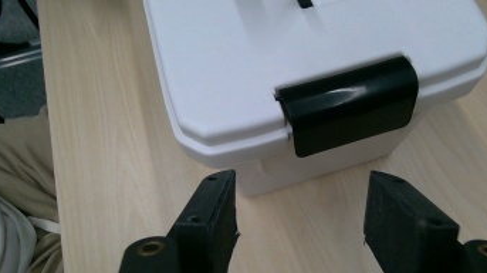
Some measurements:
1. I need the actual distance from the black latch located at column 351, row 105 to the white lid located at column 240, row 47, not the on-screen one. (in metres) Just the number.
0.066
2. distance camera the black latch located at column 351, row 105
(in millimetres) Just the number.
149
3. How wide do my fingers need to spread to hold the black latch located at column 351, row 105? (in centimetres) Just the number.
3.6
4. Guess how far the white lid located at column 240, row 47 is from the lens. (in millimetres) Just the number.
163
